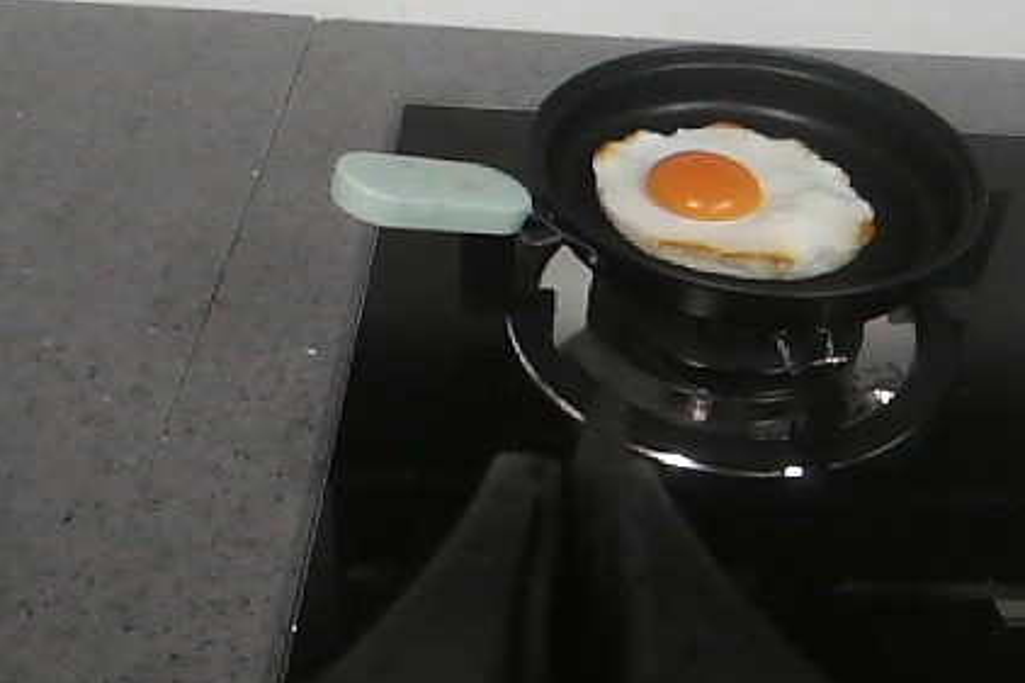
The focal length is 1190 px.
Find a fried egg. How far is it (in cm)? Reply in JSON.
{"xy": [722, 200], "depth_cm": 42.7}
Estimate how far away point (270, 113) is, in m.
0.609
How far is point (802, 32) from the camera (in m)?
0.714
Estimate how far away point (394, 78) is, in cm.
64.6
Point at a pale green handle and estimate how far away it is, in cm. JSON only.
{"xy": [394, 190], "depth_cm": 35.1}
